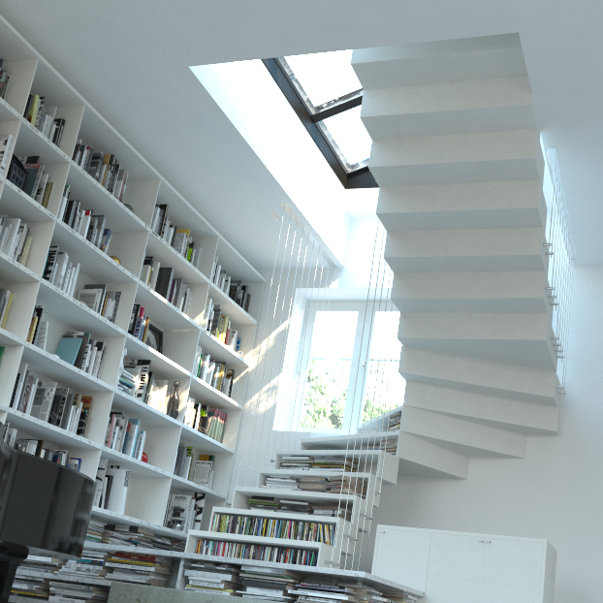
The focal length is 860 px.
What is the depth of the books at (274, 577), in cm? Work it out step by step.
Edges: (240, 575), (301, 580)
Physical span ≈ 29.4 cm
Span in the image = √((301 − 240)² + (580 − 575)²) = 61 px
Depth = focal length × physical span / span in the image = 860 × 29.4 / 61 = 414.5 cm
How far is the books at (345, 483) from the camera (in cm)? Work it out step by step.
Edges: (327, 480), (367, 484)
Physical span ≈ 25.9 cm
Span in the image = √((367 − 327)² + (484 − 480)²) = 40 px
Depth = focal length × physical span / span in the image = 860 × 25.9 / 40 = 556.9 cm
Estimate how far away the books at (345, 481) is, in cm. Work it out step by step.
Edges: (326, 481), (368, 481)
Physical span ≈ 27.1 cm
Span in the image = 368 − 326 = 42 px
Depth = focal length × physical span / span in the image = 860 × 27.1 / 42 = 554.9 cm
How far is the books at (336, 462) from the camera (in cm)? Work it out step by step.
Edges: (311, 461), (356, 464)
Physical span ≈ 30.6 cm
Span in the image = √((356 − 311)² + (464 − 461)²) = 45 px
Depth = focal length × physical span / span in the image = 860 × 30.6 / 45 = 584.8 cm
